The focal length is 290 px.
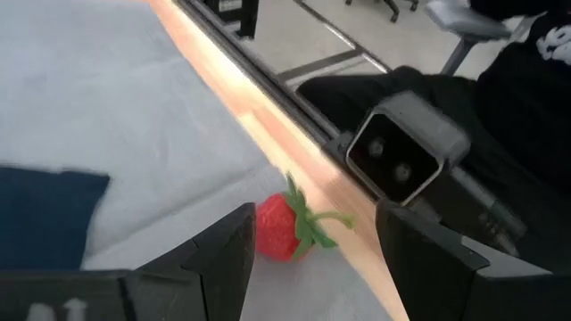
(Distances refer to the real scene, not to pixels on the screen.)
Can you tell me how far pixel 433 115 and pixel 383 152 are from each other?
29 mm

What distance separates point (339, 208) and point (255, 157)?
0.060m

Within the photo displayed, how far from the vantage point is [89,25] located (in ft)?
0.744

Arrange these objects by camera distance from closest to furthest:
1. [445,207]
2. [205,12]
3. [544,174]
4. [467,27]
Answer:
[445,207] < [205,12] < [544,174] < [467,27]

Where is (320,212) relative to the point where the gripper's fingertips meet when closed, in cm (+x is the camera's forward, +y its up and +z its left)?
(5.4, -0.9, -0.8)

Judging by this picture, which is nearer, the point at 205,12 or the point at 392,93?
the point at 205,12

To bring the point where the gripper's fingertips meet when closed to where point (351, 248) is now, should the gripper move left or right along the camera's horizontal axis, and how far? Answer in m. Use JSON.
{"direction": "right", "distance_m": 0.024}

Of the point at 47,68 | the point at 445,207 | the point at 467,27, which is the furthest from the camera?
the point at 467,27

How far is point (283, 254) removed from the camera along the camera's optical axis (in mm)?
130

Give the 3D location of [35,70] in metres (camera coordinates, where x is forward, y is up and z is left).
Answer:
(0.188, 0.061, 0.167)

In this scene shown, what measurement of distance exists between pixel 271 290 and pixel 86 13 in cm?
26.3

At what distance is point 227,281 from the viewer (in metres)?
0.073

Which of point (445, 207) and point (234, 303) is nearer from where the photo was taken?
point (234, 303)

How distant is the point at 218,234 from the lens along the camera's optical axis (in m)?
0.077

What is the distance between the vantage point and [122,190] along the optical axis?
151 millimetres

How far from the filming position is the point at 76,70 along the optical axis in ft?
0.639

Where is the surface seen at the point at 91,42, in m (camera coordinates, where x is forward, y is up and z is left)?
(0.215, 0.091, 0.149)

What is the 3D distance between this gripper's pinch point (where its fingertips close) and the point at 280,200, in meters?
0.033

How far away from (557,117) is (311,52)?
4.368ft

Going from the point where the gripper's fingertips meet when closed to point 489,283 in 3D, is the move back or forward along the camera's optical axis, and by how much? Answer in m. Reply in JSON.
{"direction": "back", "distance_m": 0.056}

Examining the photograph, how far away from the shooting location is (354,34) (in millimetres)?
1864

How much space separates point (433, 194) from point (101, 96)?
0.686ft

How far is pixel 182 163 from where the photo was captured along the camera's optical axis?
16.7 centimetres

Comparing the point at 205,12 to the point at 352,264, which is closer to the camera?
the point at 352,264

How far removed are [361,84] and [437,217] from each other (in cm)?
44.2

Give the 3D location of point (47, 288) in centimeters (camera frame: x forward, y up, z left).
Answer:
(3.5, -1.6, 3.0)

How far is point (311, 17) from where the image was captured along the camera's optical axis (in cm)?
192.3
